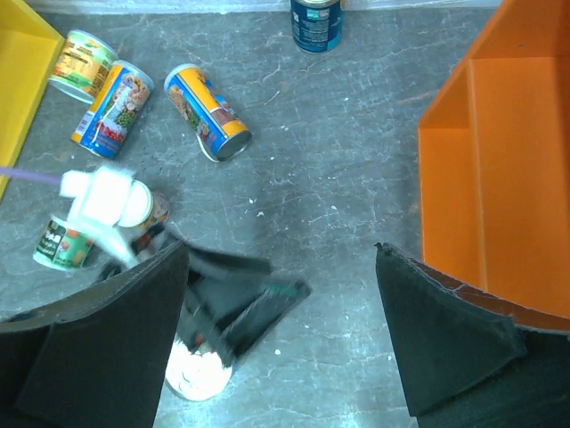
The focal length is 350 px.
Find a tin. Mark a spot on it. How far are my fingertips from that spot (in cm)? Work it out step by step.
Where the fingertips would meet: at (280, 254), depth ≈ 14.9 cm
Tin: at (224, 135), depth ≈ 48.8 cm
Forward = object depth - fingertip depth = 48.8 - 14.9 = 33.9 cm
Right of the fingertips ≈ -8.2 cm
Down from the fingertips ≈ -12.8 cm
Distance = √(forward² + right² + down²) = √(33.9² + (-8.2)² + (-12.8)²) = 37.2 cm
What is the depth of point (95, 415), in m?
0.080
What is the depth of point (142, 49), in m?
0.596
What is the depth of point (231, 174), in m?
0.547
